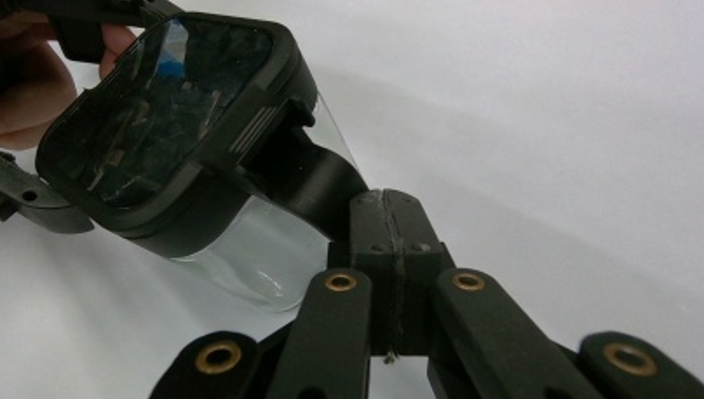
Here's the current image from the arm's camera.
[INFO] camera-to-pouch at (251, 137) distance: no pouch in view
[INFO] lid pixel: (159, 115)
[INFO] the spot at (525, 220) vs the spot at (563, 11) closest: the spot at (525, 220)
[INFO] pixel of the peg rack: no peg rack in view
